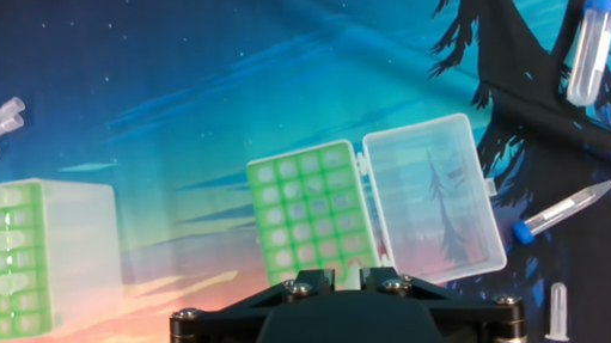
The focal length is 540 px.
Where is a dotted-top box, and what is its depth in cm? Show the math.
Location: (309, 204)
Opposite edges: (260, 232), (365, 209)
Size in the image = sqrt((365 - 260)**2 + (232 - 209)**2) = 107 px
Actual size ~ 8.4 cm
Depth = focal length * actual size / size in the image = 540 * 8.4 / 107 = 42.4 cm
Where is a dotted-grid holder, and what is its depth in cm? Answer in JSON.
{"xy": [6, 267], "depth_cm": 43.2}
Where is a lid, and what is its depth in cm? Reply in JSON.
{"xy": [428, 185], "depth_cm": 54.7}
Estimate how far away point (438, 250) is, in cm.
54.0
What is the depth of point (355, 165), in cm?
42.3
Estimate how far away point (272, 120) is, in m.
0.57
